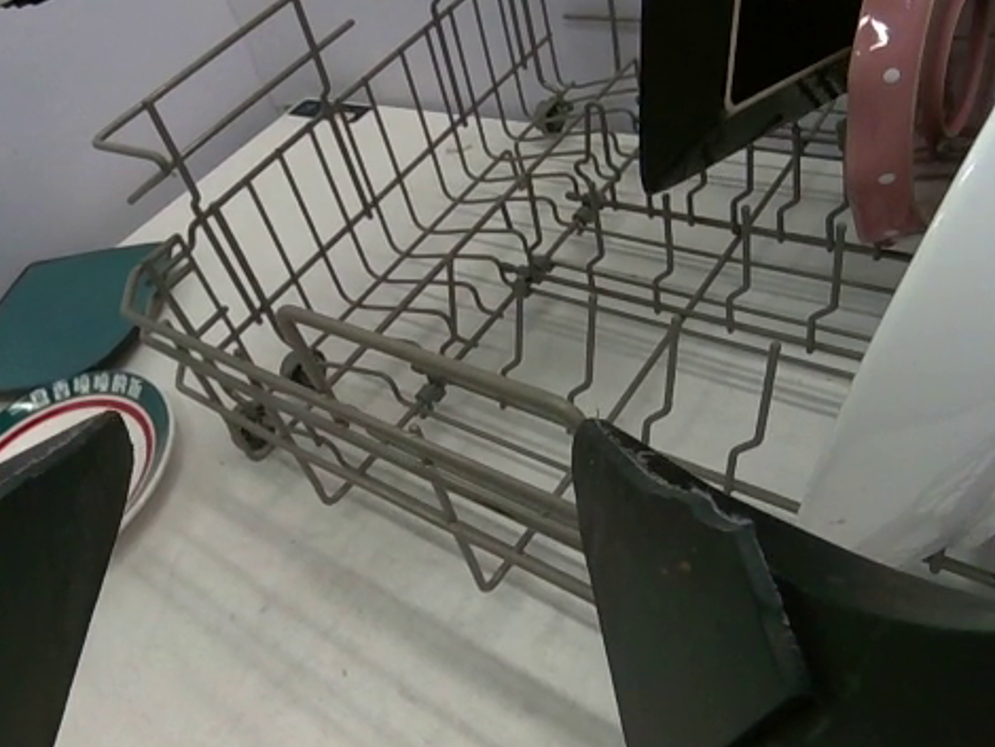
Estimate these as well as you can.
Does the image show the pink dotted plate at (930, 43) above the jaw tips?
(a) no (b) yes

b

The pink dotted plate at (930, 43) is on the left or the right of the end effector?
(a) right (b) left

a

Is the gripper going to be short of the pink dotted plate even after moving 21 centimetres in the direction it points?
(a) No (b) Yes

b

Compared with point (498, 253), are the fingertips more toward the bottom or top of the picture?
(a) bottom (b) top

a

